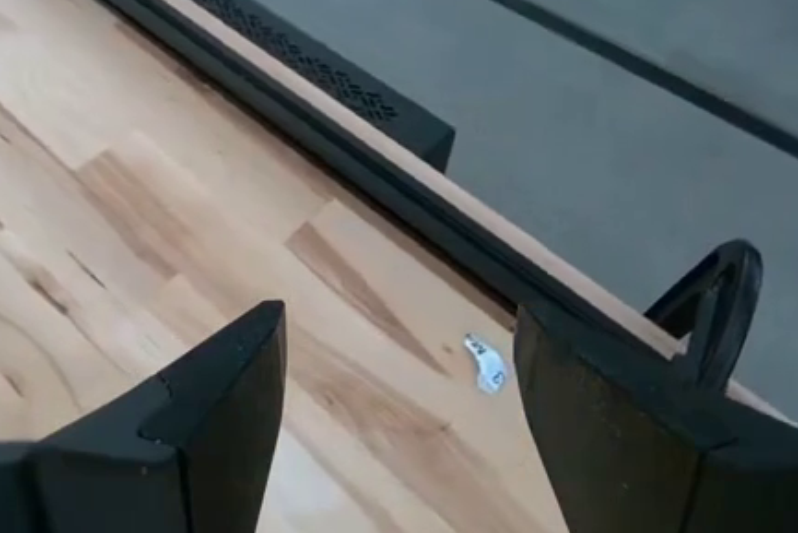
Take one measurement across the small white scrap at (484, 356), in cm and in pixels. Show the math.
Real size ≈ 2.7 cm
Edges: (478, 336), (497, 392)
Size in pixels = √((497 - 478)² + (392 - 336)²) = 59 px
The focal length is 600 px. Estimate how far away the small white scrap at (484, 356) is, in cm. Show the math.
Depth = focal length · real size / size in pixels = 600 · 2.7 / 59 = 27.5 cm
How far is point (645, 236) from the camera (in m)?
1.266
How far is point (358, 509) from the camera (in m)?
0.247
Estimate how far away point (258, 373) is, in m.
0.085
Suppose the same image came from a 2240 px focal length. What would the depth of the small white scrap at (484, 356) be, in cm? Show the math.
Depth = focal length · real size / size in pixels = 2240 · 2.7 / 59 = 102.5 cm
